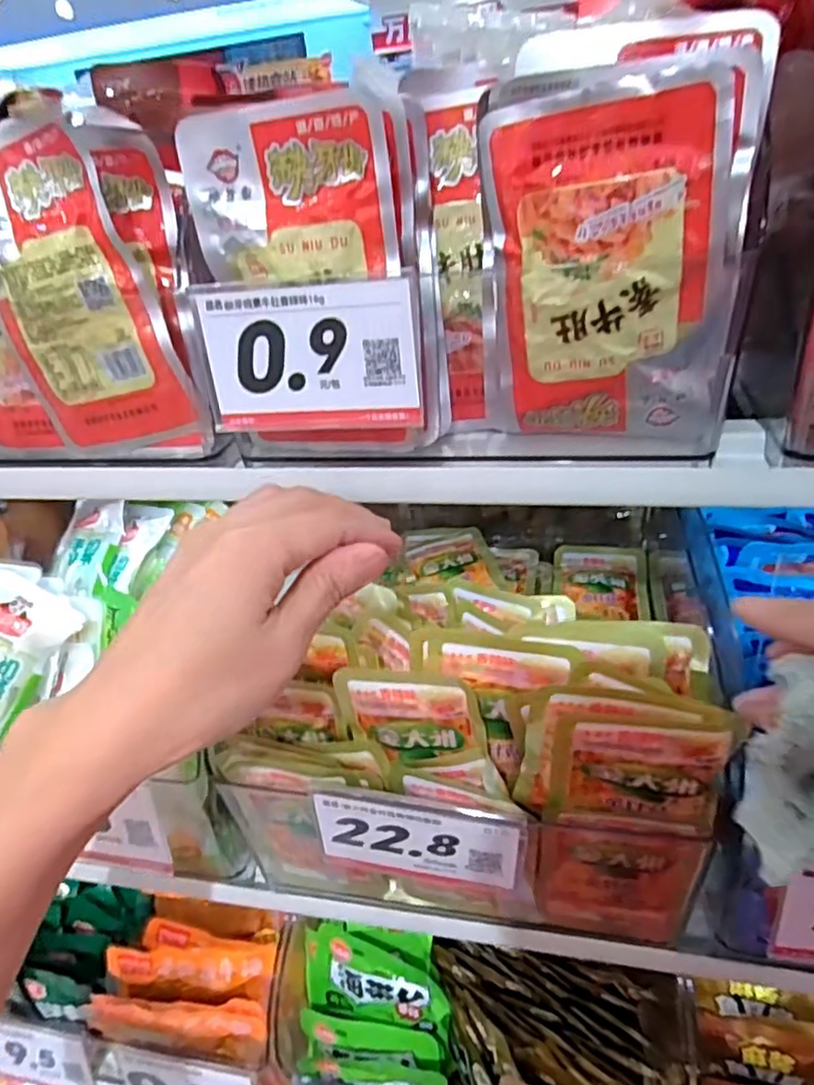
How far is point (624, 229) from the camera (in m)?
0.253
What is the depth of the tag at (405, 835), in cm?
30.9
